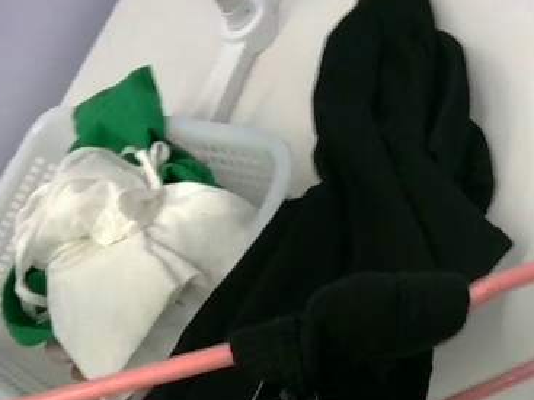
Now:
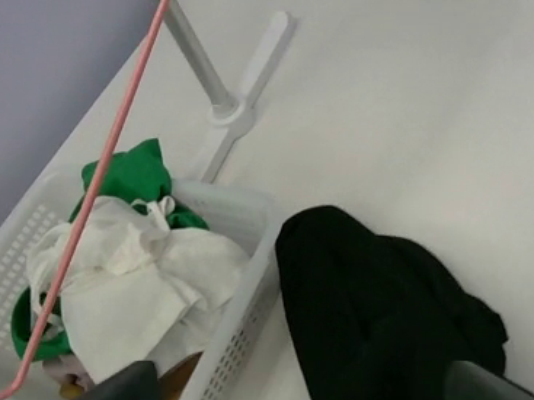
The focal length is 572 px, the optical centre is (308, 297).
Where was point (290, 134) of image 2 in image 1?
[319, 42]
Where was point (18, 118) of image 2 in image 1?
[23, 52]
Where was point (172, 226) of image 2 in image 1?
[165, 180]
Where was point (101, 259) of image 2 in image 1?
[83, 228]
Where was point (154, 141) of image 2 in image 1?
[146, 70]
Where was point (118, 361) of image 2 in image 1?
[106, 353]
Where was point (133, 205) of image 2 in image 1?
[123, 155]
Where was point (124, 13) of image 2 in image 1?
out of view
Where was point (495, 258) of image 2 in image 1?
out of view
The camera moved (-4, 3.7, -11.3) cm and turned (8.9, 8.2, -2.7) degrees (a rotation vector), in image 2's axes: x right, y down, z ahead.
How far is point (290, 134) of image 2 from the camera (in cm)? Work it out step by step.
In image 1: (319, 42)
Lens distortion: small
With the camera's turn undone = (319, 42) rotated by (-8.9, -8.2, 2.7) degrees = (248, 140)
Disparity in x = 248 - 290 = -42 px
Pixels from centre = 248 - 308 = -60 px
Depth = (focal length * move right - pixels from centre * move ahead) / disparity = (572 * (-4) - (-60) * (-11.3)) / (-42) = (-2288 - 678) / (-42) = -2966 / (-42) = 70.6 cm
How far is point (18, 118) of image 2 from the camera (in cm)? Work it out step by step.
In image 1: (23, 52)
Lens distortion: small
With the camera's turn undone = (23, 52) rotated by (-8.9, -8.2, 2.7) degrees = (-57, 121)
Disparity in x = -57 - 18 = -75 px
Pixels from centre = -57 - 308 = -365 px
Depth = (focal length * move right - pixels from centre * move ahead) / disparity = (572 * (-4) - (-365) * (-11.3)) / (-75) = (-2288 - 4124.5) / (-75) = -6412.5 / (-75) = 85.5 cm
